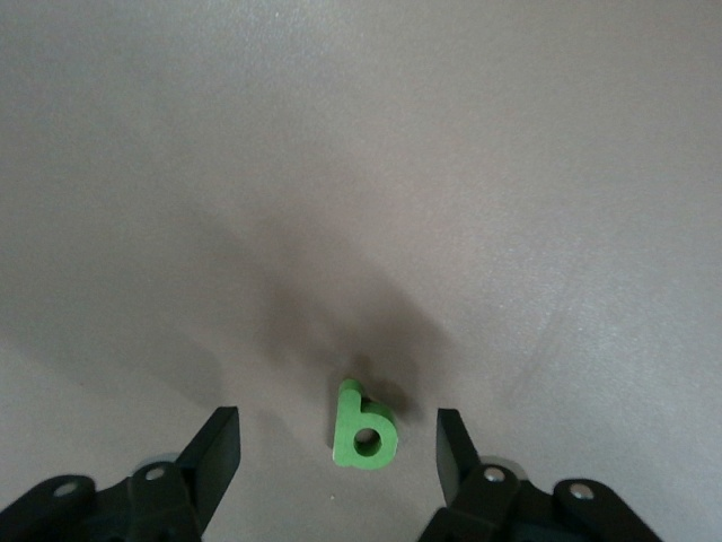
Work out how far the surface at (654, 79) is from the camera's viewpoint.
5.6 inches.
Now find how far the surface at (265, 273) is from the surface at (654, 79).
5.8 inches.
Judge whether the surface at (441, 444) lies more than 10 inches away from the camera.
No.
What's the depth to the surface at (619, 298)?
6.2 inches.
